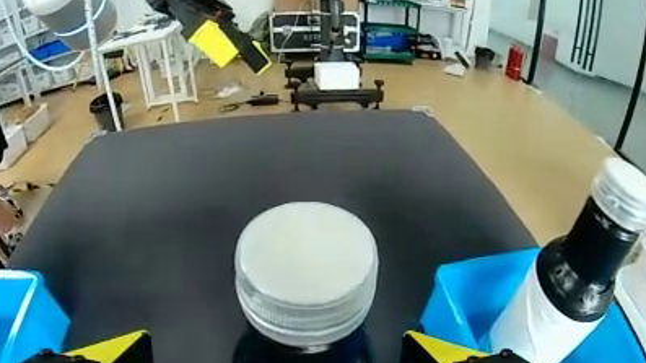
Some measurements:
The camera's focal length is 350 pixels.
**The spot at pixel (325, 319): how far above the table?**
Its height is 7.4 inches.

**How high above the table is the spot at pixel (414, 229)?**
It's 0.0 inches up.

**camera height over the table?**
The camera is at 10.3 inches.

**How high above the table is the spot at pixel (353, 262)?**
Its height is 7.6 inches.

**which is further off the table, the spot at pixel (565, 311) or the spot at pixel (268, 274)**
It's the spot at pixel (268, 274).

